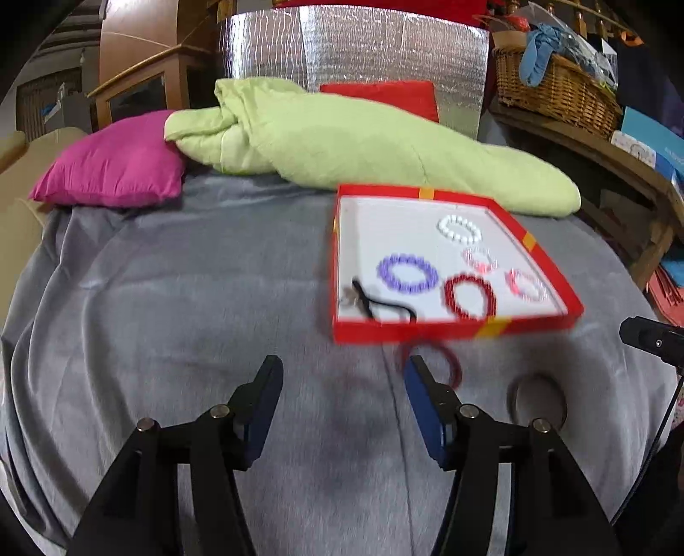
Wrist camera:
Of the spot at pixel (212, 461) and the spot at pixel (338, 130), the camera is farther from the spot at pixel (338, 130).
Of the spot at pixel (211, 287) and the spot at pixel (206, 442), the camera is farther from the spot at pixel (211, 287).
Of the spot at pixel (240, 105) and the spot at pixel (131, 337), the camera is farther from the spot at pixel (240, 105).
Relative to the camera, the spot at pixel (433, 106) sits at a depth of 73.7 cm.
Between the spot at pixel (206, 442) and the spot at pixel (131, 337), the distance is 22.3 cm.
